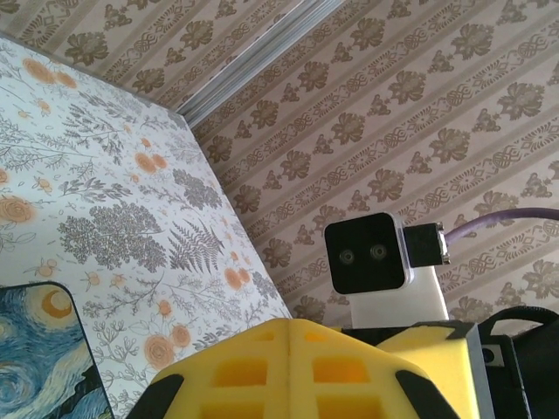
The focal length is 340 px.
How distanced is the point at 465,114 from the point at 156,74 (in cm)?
60.2

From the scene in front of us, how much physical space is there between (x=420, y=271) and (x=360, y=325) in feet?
0.14

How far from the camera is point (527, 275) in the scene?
0.58 meters

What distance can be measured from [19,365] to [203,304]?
29.1 centimetres

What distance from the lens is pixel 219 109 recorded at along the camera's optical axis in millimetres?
812

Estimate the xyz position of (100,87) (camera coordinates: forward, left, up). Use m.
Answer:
(0.562, 0.304, 0.204)

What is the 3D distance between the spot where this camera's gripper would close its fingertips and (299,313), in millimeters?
657

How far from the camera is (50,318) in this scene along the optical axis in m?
0.22

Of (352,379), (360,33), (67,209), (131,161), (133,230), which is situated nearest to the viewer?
(352,379)

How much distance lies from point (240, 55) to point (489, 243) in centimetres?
63.5

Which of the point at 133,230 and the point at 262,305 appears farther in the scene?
the point at 262,305

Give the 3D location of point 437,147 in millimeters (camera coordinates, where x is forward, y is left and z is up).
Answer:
(637, -291, 119)

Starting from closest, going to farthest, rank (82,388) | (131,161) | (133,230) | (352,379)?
(352,379) → (82,388) → (133,230) → (131,161)

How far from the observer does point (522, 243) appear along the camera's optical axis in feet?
1.92

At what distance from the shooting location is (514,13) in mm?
599

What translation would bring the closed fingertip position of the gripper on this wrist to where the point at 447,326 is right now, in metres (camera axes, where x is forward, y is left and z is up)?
(0.039, -0.063, -0.011)

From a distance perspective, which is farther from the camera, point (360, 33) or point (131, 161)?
point (360, 33)

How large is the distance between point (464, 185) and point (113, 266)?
0.58 meters

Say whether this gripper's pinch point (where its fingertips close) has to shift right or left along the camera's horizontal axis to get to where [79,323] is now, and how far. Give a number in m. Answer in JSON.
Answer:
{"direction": "left", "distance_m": 0.143}

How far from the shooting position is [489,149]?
23.86 inches

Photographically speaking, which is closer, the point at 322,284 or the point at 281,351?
the point at 281,351

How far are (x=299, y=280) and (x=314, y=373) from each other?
2.204 feet

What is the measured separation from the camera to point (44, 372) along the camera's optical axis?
0.658 ft

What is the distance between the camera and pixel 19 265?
0.976 feet

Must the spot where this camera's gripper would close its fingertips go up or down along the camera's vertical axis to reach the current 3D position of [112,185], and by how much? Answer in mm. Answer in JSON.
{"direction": "up", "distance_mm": 67}

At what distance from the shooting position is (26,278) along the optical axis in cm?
29.6

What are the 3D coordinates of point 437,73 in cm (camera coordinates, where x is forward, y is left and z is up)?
(64.1, -29.3, 25.9)
